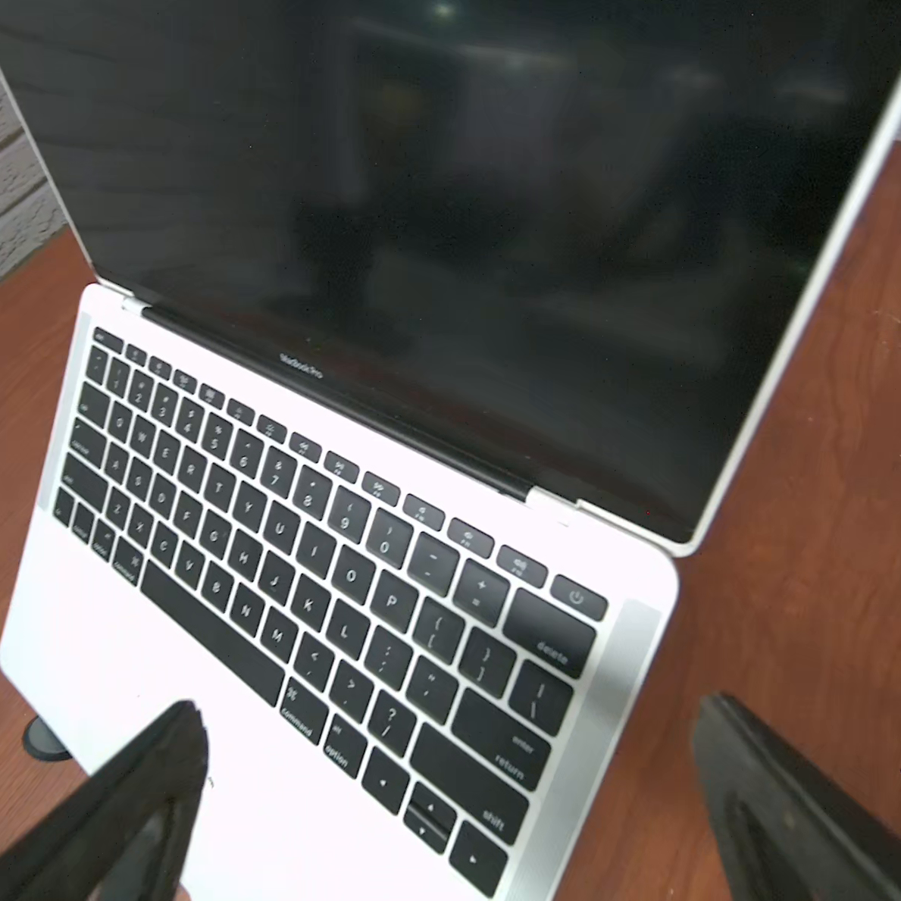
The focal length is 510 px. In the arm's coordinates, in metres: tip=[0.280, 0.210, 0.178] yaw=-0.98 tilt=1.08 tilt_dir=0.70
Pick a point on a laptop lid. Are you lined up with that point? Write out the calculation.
Laptop lid: at (503, 214)
Spot straight below the gripper: (509, 767)
Offset right in the picture ≈ 0.016 m
Offset up in the picture ≈ 0.100 m
Picture right, in the arm's axes = (cos(yaw), sin(yaw)) = (cos(-0.98), sin(-0.98)) = (0.557, -0.830)
Picture up, in the arm's axes = (-sin(yaw), cos(yaw)) = (0.830, 0.557)
Move = offset right × picture right + offset up × picture up = 0.016 × (0.557, -0.830) + 0.100 × (0.830, 0.557) = (0.092, 0.042) m
New position = tip + move = (0.280, 0.210) + (0.092, 0.042) = (0.372, 0.252) m
Distance to move = √(0.092² + 0.042²) = 0.101 m
Lined up (within 0.02 m)? 0.101 ≥ 0.02, so no
